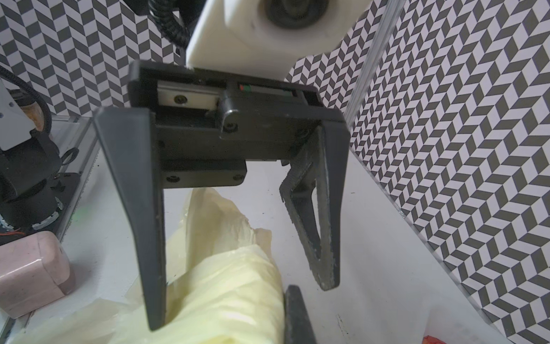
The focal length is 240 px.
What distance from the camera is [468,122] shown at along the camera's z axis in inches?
19.17

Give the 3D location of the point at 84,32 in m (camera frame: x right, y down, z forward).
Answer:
(-0.418, -0.286, 0.515)

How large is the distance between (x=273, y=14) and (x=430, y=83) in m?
0.637

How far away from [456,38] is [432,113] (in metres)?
0.150

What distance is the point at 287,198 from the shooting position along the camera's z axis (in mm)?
161

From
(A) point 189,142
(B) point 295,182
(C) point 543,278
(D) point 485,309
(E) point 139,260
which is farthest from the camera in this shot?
(D) point 485,309

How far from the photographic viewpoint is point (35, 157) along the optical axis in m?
0.319

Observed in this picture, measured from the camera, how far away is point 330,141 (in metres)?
0.124

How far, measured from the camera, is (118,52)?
552 millimetres

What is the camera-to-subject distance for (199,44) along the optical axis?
0.094 metres

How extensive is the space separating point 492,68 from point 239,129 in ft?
1.850

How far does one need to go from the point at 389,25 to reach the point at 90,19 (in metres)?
0.743

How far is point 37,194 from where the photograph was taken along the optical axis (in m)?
0.346

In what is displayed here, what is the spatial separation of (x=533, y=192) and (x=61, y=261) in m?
0.710

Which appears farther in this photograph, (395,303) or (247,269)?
(395,303)

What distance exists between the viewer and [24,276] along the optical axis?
271mm

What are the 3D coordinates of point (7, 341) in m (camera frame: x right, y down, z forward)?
(-0.318, 0.187, 0.281)

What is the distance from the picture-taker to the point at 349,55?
0.712m

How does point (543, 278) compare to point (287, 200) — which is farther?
point (543, 278)

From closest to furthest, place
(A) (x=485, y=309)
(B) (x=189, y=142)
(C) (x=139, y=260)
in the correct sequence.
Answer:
(C) (x=139, y=260) < (B) (x=189, y=142) < (A) (x=485, y=309)

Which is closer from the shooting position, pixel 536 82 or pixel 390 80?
pixel 536 82

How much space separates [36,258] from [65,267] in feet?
0.114

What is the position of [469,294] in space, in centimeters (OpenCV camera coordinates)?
(39.3, 23.2, 48.0)
